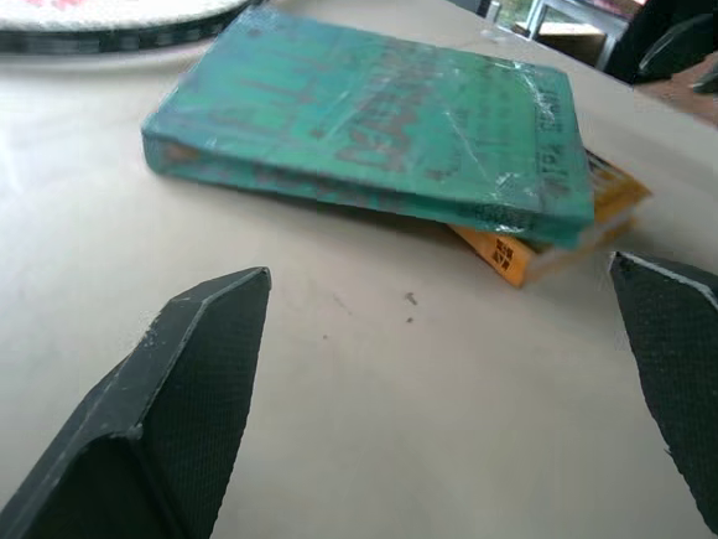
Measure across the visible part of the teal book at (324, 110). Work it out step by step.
True size ≈ 23.8 cm
Endpoints: (180, 85), (585, 156)
Size in pixels = √((585 - 180)² + (156 - 85)²) = 411 px
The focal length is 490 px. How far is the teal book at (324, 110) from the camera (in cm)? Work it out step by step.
Distance = focal length · true size / size in pixels = 490 · 23.8 / 411 = 28.4 cm
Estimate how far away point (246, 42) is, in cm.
32.6
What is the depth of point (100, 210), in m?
0.230
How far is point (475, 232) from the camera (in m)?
0.263
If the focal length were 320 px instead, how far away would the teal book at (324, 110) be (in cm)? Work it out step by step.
Distance = focal length · true size / size in pixels = 320 · 23.8 / 411 = 18.5 cm
